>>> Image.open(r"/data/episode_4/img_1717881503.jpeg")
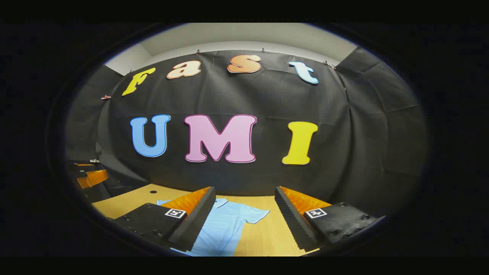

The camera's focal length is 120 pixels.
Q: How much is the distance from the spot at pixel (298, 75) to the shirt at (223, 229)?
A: 104.4 cm
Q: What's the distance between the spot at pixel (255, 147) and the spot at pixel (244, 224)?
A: 45.4 cm
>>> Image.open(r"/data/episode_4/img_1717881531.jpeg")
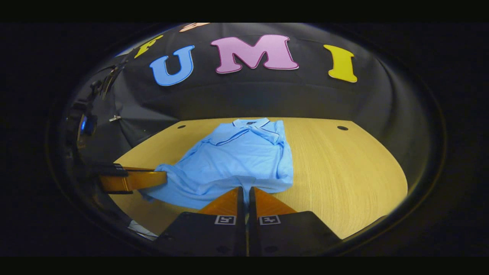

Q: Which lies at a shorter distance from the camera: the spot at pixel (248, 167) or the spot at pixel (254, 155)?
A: the spot at pixel (248, 167)
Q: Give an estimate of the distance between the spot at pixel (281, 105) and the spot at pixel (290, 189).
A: 50.3 cm
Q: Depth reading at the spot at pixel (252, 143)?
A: 37.4 cm
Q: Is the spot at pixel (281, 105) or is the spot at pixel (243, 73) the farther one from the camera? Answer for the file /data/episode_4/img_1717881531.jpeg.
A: the spot at pixel (281, 105)
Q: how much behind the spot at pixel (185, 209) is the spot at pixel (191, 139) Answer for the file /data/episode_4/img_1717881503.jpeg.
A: 50.8 cm
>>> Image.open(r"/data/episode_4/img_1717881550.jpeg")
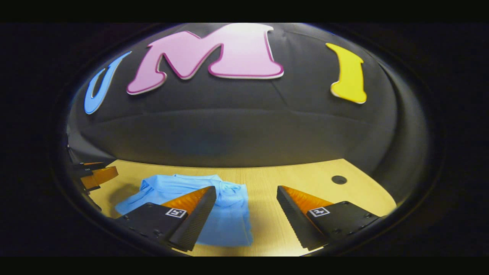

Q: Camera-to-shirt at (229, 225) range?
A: 16.9 cm
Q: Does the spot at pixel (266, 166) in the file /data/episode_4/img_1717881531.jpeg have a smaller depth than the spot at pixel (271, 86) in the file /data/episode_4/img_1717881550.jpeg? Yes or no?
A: no
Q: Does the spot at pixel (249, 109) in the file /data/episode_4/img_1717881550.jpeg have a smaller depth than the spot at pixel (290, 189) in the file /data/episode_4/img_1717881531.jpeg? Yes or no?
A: no
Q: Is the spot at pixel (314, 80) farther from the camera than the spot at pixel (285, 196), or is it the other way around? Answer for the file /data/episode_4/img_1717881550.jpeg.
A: the spot at pixel (314, 80)
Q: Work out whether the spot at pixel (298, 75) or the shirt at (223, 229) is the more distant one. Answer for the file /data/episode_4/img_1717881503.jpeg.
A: the spot at pixel (298, 75)
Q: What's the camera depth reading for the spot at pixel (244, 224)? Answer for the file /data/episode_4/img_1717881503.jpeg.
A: 42.6 cm
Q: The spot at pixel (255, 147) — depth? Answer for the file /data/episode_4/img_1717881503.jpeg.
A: 61.3 cm
